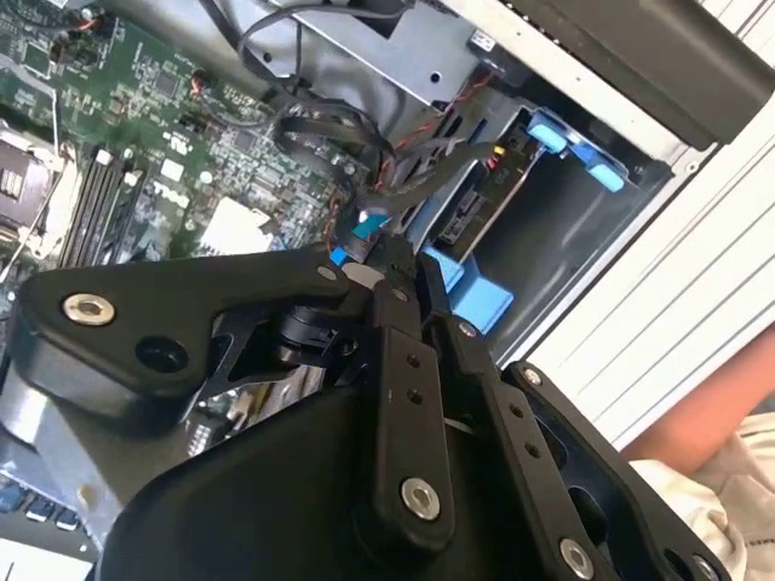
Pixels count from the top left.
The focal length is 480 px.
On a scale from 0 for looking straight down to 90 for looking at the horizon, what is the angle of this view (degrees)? about 29 deg
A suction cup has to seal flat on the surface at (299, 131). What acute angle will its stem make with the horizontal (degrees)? about 82 deg
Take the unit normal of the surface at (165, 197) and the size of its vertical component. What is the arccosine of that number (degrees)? about 2 deg
